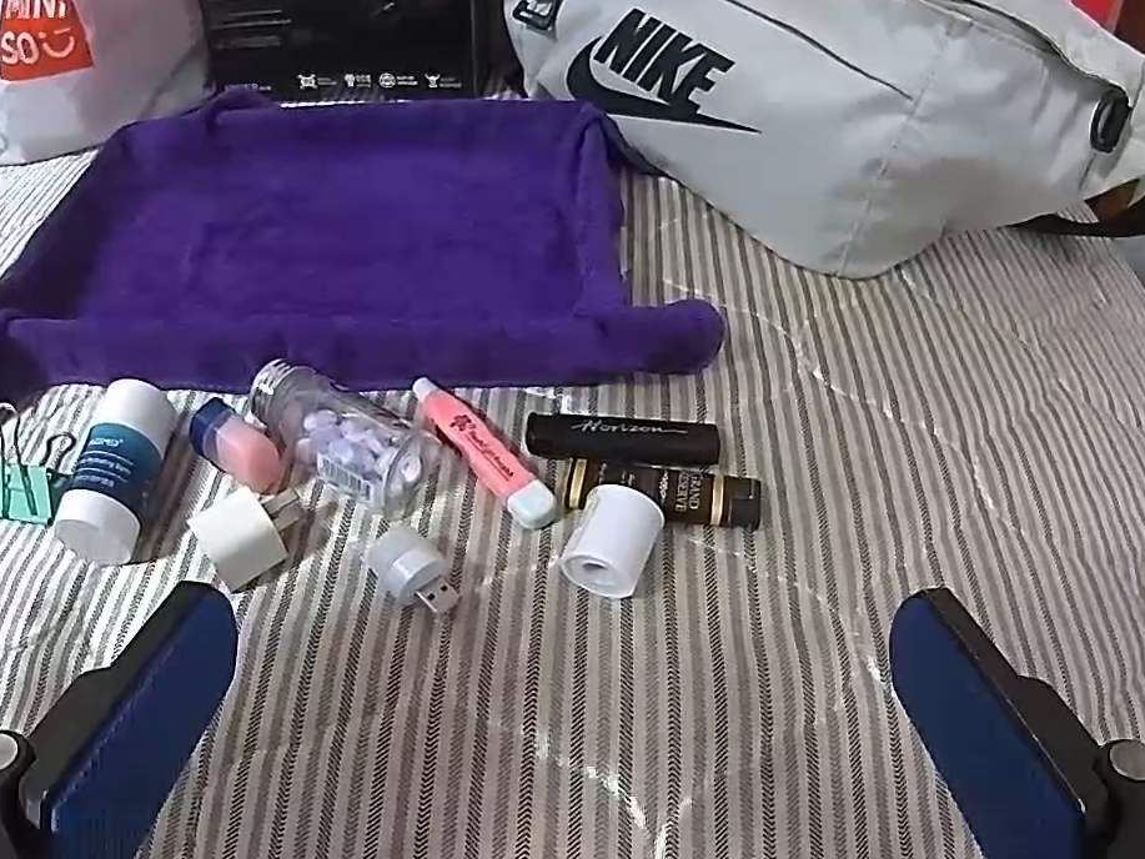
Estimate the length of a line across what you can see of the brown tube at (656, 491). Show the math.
True span ≈ 7.7 cm
Opposite edges: (567, 480), (760, 505)
Apparent span = √((760 − 567)² + (505 − 480)²) = 195 px
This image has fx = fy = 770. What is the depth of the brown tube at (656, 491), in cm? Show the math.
Distance = focal length × true span ÷ apparent span = 770 × 7.7 ÷ 195 = 30.4 cm
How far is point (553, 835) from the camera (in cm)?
21.2
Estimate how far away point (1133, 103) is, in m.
0.306
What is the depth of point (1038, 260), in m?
0.432
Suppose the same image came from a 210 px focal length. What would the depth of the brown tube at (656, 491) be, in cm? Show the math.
Distance = focal length × true span ÷ apparent span = 210 × 7.7 ÷ 195 = 8.3 cm
